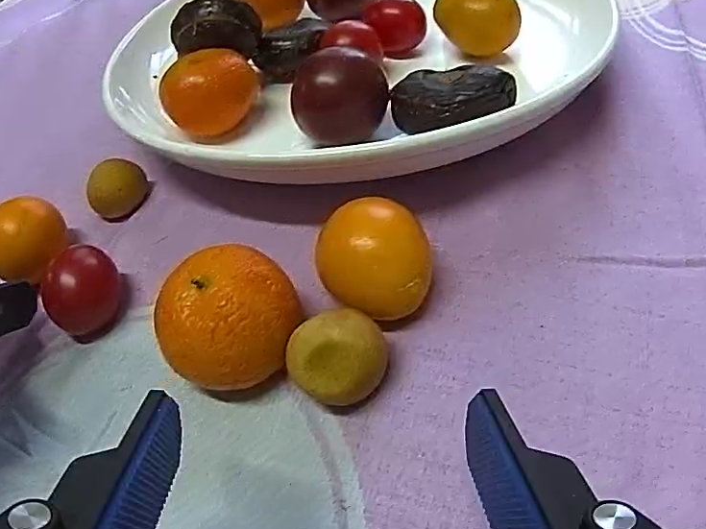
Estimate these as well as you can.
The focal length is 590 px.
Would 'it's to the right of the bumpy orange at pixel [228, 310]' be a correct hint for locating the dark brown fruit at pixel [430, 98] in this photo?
yes
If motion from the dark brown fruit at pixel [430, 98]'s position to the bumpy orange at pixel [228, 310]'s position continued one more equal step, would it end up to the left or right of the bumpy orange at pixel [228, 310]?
left
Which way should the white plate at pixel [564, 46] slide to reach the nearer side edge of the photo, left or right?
right
